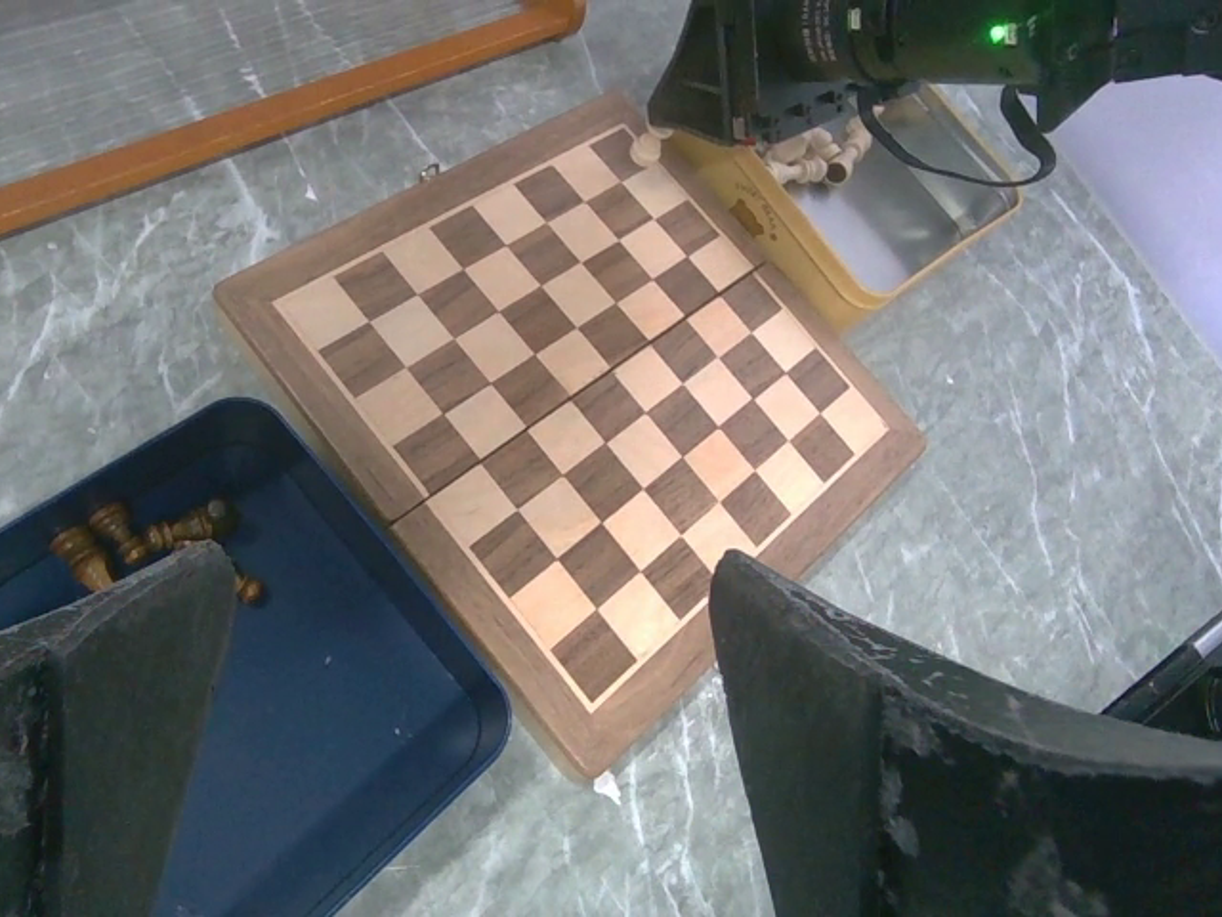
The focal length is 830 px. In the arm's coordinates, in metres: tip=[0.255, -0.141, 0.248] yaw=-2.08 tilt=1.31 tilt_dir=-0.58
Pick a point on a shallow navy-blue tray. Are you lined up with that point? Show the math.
Shallow navy-blue tray: at (346, 747)
Spot straight below the gripper: (338, 713)
Error right in the image ~ 0.006 m
Error up in the image ~ -0.014 m
Image right, in the arm's axes = (cos(yaw), sin(yaw)) = (cos(-2.08), sin(-2.08)) = (-0.487, -0.873)
Image up, in the arm's axes = (-sin(yaw), cos(yaw)) = (0.873, -0.487)
Move = error right * image right + error up * image up = 0.006 * (-0.487, -0.873) + (-0.014) * (0.873, -0.487) = (-0.015, 0.002) m
Target = tip + move = (0.255, -0.141) + (-0.015, 0.002) = (0.240, -0.139) m
Length of the move = sqrt((-0.015)**2 + 0.002**2) = 0.015 m
Lined up (within 0.02 m)? 0.015 < 0.02, so yes
